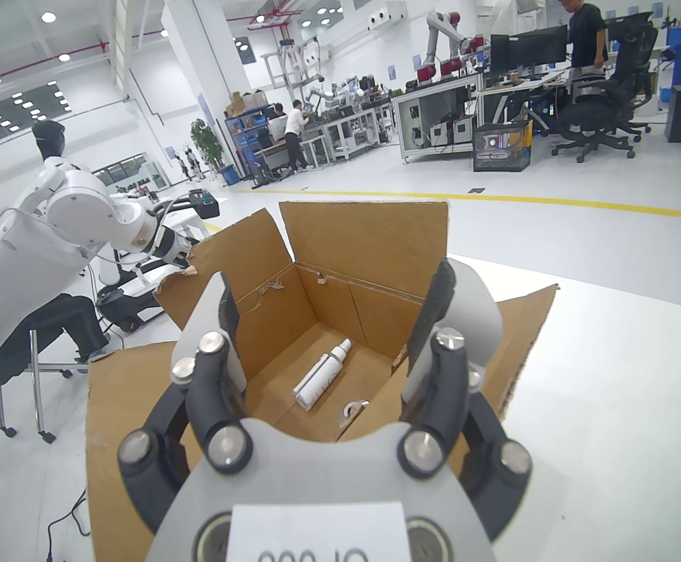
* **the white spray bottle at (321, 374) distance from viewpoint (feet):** 1.4
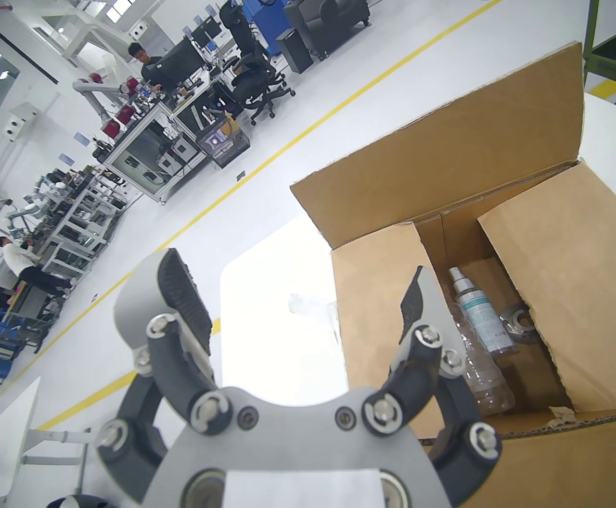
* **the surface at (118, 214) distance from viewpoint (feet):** 15.2
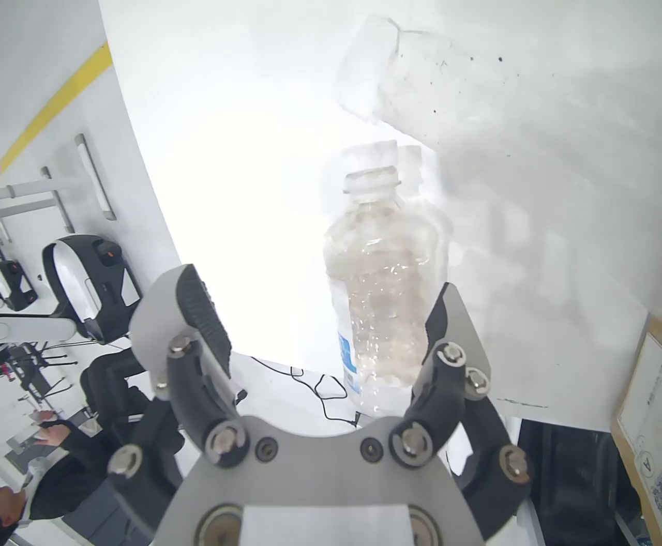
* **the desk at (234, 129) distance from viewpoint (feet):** 0.6
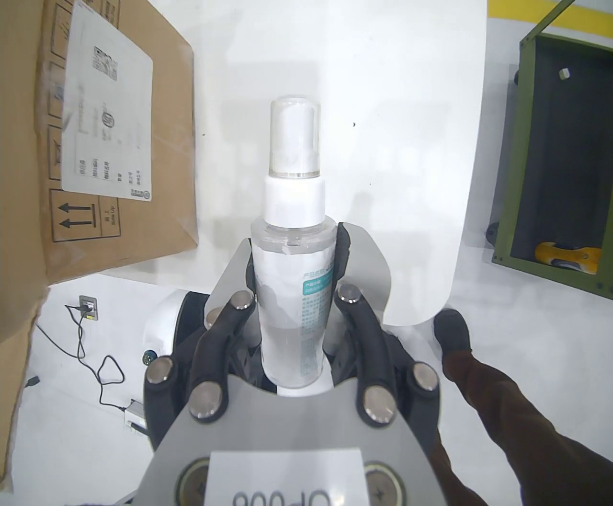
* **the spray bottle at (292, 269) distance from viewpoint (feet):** 0.3
